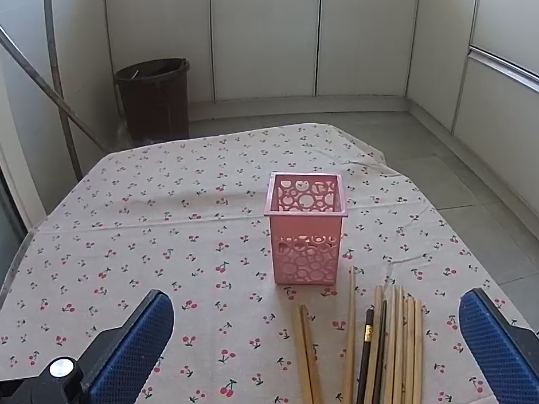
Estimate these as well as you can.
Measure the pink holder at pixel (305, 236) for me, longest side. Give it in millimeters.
123 mm, roughly.
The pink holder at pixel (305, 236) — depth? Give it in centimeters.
Approximately 34.2 cm.
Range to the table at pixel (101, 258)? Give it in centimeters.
38.8 cm, roughly.
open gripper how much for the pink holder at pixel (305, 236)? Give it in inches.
I'd estimate 2.7 in.
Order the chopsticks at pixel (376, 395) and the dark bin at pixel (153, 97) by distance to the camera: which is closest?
Pretty sure it's the chopsticks.
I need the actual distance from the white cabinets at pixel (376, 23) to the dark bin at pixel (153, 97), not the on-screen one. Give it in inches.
I get 34.5 in.
